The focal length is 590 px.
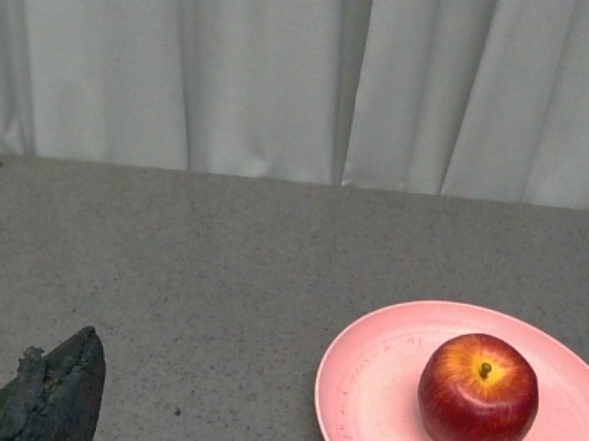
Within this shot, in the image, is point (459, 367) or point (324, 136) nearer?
point (459, 367)

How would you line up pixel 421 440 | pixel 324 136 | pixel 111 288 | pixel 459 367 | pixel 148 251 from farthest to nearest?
pixel 324 136
pixel 148 251
pixel 111 288
pixel 421 440
pixel 459 367

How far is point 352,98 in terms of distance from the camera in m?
0.71

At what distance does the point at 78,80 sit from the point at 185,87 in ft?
0.43

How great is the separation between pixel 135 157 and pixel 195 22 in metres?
0.19

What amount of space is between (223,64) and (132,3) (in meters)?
0.12

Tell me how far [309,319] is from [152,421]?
0.556 ft

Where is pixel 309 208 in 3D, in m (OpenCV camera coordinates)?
(0.017, -0.014, 0.703)

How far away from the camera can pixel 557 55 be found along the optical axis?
0.64 meters

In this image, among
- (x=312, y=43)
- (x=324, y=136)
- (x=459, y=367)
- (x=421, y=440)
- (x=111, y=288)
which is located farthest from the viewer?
(x=324, y=136)

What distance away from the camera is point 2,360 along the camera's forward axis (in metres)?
0.47

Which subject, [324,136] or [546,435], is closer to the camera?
[546,435]

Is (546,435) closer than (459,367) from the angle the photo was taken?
No

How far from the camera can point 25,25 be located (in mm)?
699

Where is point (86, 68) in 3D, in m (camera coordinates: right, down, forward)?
(-0.251, -0.183, 0.714)

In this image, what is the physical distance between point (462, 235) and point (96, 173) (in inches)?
17.96

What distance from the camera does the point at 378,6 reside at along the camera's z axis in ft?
2.06

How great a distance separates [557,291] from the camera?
59.6 centimetres

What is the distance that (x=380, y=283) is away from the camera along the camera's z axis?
1.924 feet

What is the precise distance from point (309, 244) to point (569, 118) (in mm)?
341

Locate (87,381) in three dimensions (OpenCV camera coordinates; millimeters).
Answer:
(-32, 25, 90)

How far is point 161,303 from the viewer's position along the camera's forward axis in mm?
543

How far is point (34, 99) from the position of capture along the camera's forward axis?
2.439 ft
